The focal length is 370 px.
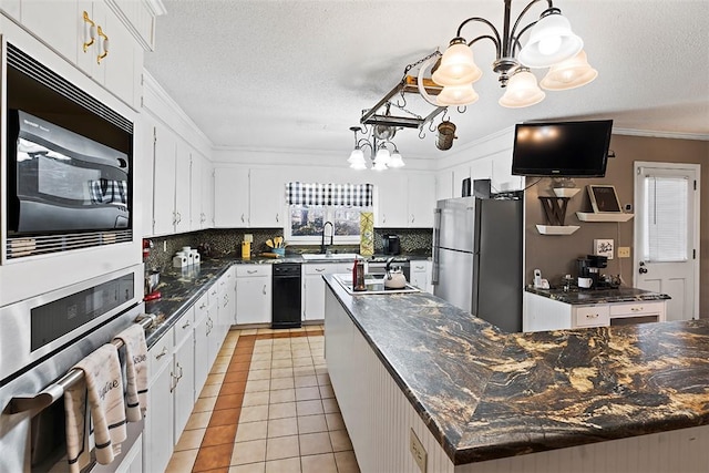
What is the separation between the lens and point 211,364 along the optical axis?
10.8 feet

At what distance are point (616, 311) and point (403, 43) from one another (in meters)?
2.82

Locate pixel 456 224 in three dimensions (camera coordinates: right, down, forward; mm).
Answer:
(1084, -129, 3867)

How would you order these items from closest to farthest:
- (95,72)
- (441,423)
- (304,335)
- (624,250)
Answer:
(441,423) → (95,72) → (624,250) → (304,335)

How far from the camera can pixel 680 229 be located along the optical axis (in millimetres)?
3953

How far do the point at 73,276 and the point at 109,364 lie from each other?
295 mm

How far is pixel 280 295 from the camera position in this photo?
16.0 feet

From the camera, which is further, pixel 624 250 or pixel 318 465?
pixel 624 250

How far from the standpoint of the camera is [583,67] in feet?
4.49

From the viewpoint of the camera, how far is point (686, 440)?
3.66 ft

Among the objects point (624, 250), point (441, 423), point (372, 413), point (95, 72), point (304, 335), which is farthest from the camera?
point (304, 335)

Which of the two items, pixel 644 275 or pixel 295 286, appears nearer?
pixel 644 275

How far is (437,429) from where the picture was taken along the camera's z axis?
976mm

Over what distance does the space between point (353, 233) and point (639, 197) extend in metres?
3.60

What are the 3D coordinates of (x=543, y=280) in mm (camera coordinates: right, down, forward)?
(1842, 432, 3566)

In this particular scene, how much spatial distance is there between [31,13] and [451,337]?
5.90 ft

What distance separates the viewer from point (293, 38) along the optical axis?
1992 millimetres

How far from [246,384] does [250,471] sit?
1.16 meters

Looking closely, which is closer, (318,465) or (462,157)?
(318,465)

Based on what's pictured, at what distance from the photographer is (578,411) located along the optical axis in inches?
40.9

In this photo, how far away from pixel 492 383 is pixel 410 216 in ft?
14.7

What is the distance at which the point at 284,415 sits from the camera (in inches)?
107

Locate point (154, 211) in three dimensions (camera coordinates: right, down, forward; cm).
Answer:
(-149, -19, 272)
